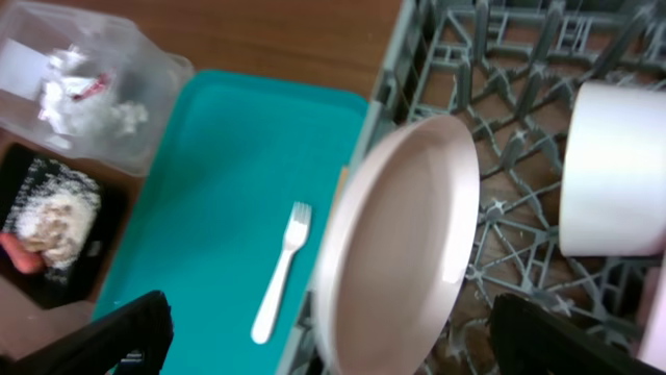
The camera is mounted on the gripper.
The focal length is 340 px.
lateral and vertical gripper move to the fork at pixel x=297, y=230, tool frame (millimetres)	left 39, down 130
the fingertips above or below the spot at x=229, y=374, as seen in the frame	above
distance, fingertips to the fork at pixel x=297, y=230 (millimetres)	283
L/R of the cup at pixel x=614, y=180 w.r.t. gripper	right
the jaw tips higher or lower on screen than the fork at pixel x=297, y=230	lower
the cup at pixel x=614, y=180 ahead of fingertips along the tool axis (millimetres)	94
